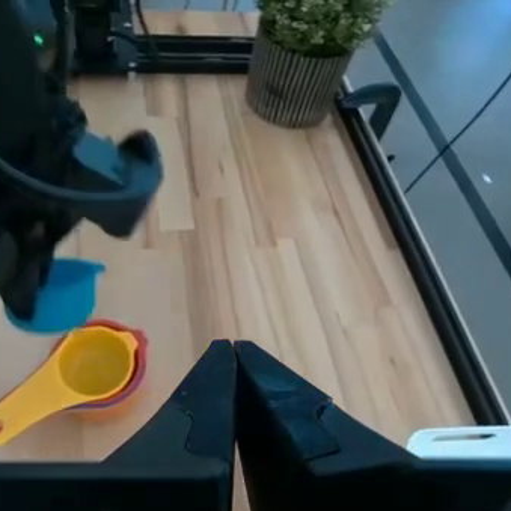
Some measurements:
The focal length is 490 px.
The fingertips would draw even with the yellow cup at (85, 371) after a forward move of 28 cm.
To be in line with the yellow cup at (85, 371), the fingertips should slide 10 cm left.
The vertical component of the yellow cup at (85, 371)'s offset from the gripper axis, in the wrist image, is 18 cm down.
